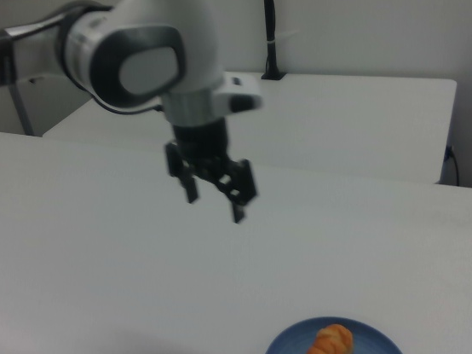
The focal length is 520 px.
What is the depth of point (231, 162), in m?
0.696
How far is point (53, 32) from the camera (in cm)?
61.6
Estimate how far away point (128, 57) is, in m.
0.540
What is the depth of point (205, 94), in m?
0.626
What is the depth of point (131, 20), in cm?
55.2
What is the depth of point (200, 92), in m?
0.622
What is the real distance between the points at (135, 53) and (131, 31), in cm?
2.7
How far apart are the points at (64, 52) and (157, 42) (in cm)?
12.2
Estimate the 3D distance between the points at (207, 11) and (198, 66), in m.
0.063
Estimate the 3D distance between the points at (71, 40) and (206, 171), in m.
0.246
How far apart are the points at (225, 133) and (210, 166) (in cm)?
5.5
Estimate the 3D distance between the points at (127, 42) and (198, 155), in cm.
19.3
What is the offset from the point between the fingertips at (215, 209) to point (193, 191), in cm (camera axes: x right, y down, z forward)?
-3.4, -2.7, 1.8
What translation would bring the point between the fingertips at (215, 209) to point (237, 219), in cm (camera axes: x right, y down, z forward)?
2.9, 1.3, -4.0
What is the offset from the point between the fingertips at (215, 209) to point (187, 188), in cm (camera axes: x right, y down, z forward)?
-4.4, -3.2, 0.3
